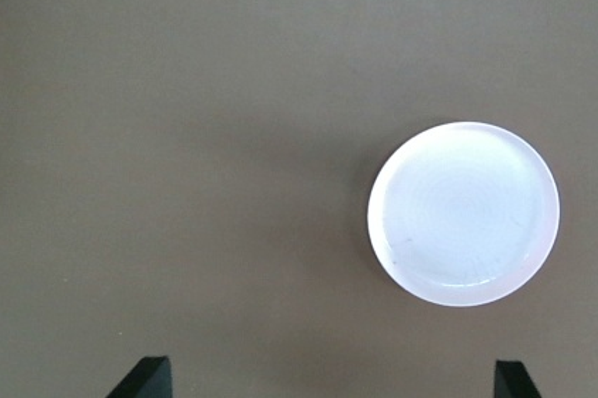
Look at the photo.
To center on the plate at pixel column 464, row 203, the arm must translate right.
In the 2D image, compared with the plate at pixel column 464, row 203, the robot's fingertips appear lower.
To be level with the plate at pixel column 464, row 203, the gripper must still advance 37.4 cm.
